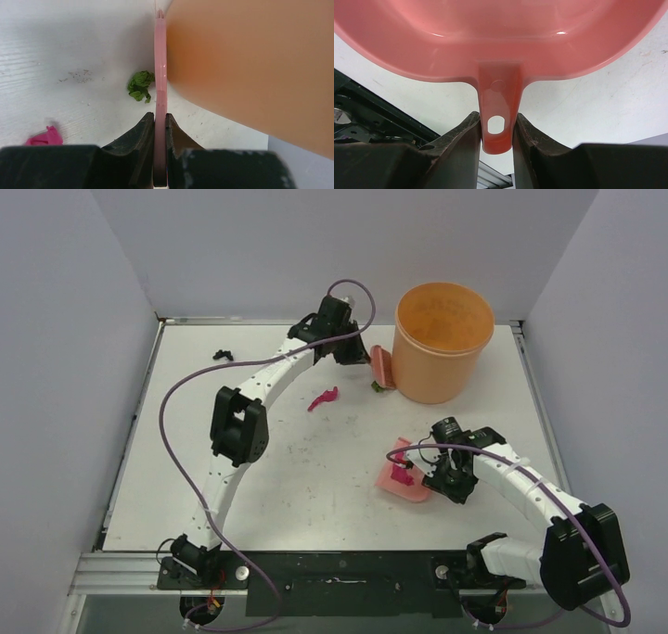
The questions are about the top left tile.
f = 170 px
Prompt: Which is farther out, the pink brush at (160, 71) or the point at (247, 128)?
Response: the point at (247, 128)

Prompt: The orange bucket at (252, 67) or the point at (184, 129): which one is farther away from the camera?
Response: the point at (184, 129)

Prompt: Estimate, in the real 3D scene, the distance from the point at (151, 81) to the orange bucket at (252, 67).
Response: approx. 0.15 metres

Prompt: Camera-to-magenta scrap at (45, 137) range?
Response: approx. 0.19 metres

